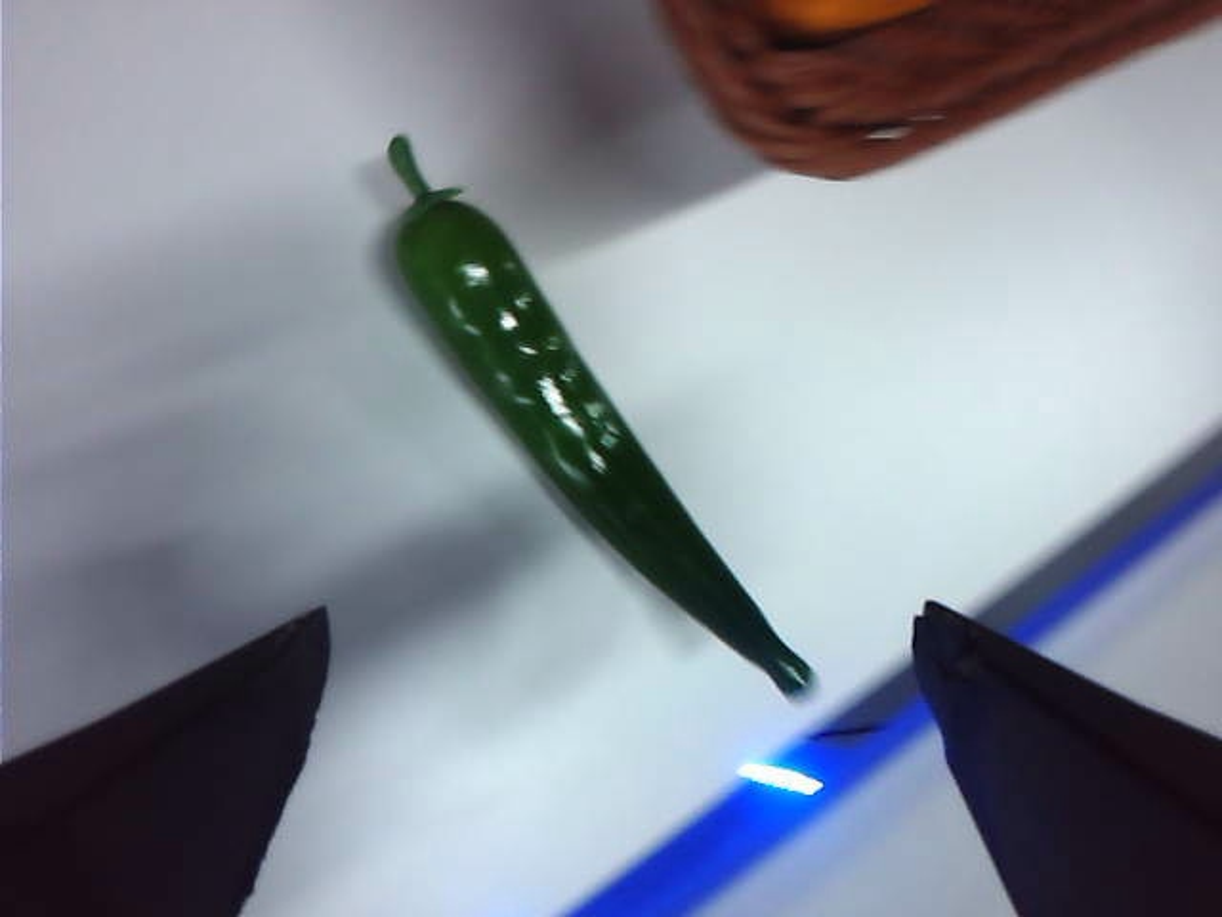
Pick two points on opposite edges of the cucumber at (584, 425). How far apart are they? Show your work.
True size ~ 2.8 cm
Edge pixels: (531, 463), (614, 405)
Size in pixels = sqrt((614 - 531)**2 + (463 - 405)**2) = 101 px
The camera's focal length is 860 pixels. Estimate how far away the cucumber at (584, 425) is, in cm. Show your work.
Depth = focal length * true size / size in pixels = 860 * 2.8 / 101 = 23.8 cm
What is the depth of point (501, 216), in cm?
25.7
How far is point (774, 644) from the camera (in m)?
0.245
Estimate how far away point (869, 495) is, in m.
0.295
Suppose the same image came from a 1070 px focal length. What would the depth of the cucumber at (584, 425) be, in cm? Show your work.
Depth = focal length * true size / size in pixels = 1070 * 2.8 / 101 = 29.7 cm
